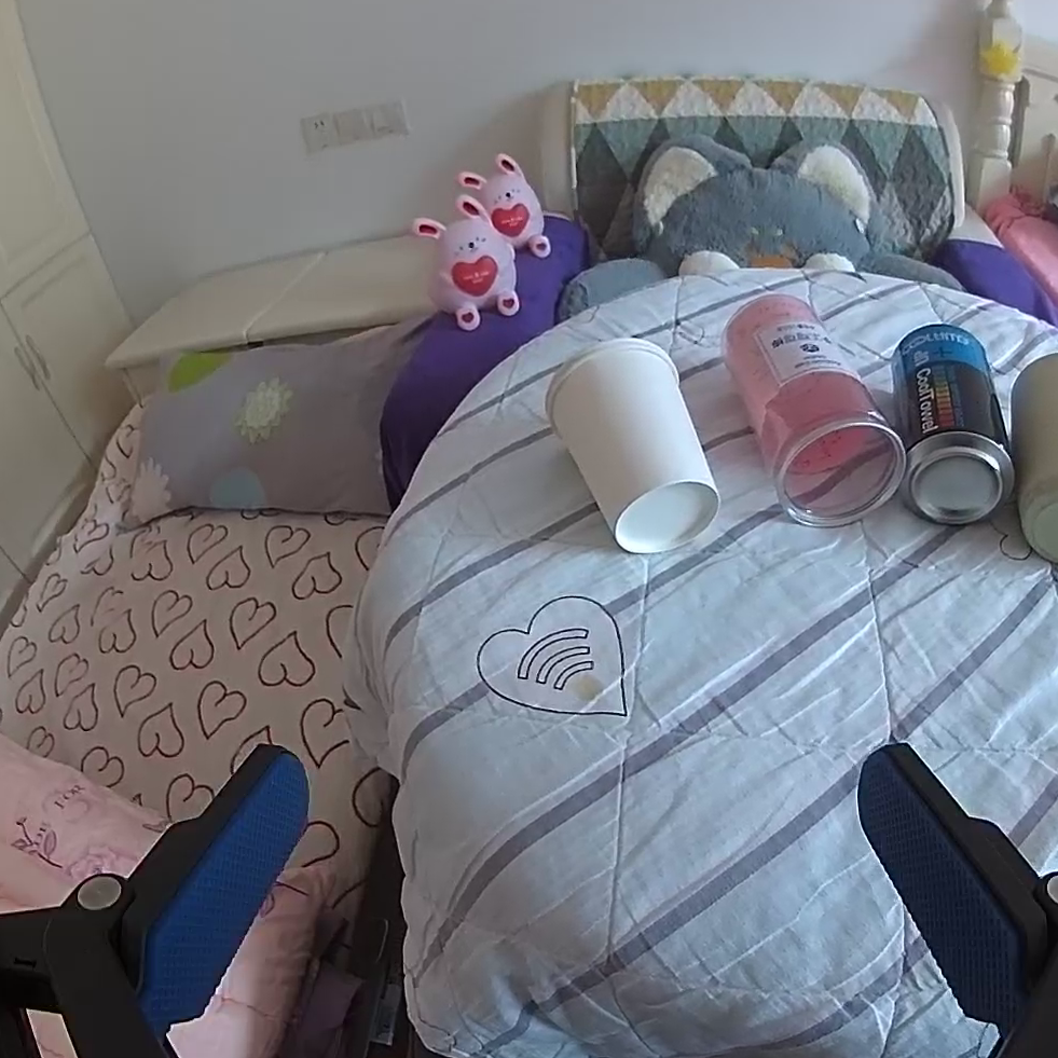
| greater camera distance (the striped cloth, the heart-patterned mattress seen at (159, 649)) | heart-patterned mattress |
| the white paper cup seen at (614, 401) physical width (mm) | 58 |
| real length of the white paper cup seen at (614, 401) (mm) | 108 |
